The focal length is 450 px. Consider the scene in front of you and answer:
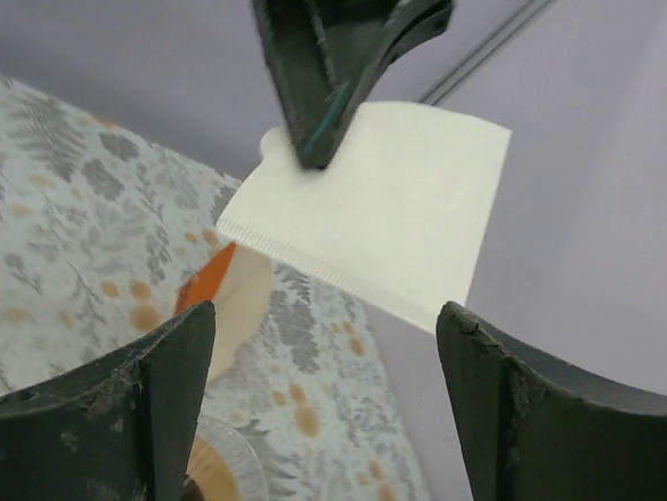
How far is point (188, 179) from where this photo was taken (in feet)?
2.497

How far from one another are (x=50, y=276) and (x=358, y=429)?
0.479 meters

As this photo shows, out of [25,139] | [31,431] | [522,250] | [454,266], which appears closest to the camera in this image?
[31,431]

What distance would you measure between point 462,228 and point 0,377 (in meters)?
0.428

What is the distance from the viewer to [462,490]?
2.295 ft

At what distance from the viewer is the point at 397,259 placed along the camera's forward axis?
0.644 feet

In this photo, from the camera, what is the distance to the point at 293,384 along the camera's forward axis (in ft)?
2.142

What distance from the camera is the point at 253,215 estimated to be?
0.194 m

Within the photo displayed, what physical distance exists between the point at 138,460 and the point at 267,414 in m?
0.528

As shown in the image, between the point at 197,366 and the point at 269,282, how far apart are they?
1.423ft

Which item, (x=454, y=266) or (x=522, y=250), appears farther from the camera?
(x=522, y=250)

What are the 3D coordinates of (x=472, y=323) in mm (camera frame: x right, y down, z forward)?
(38, 20, 120)

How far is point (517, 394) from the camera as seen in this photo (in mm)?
88

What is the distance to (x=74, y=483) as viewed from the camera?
0.067 m

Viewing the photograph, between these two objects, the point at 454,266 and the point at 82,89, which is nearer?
the point at 454,266

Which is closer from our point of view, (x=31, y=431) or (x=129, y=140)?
(x=31, y=431)

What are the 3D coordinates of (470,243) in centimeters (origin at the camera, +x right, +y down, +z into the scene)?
(6.2, -0.3, 20.4)

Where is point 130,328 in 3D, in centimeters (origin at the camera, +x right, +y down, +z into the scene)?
(-23.8, 9.1, 51.9)

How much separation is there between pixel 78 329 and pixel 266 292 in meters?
0.211

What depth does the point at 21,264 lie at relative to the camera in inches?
18.57

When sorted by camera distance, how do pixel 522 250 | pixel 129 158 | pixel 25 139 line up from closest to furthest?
pixel 25 139, pixel 129 158, pixel 522 250

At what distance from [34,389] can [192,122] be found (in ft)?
2.645

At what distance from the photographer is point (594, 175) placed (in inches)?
26.93
